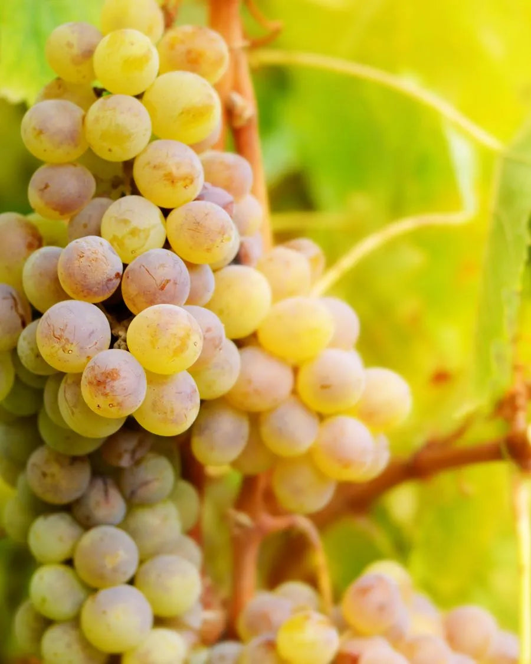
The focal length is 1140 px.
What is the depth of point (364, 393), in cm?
26.1
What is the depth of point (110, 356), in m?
0.21
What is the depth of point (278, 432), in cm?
24.7
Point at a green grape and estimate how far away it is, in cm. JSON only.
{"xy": [182, 107], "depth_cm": 23.1}
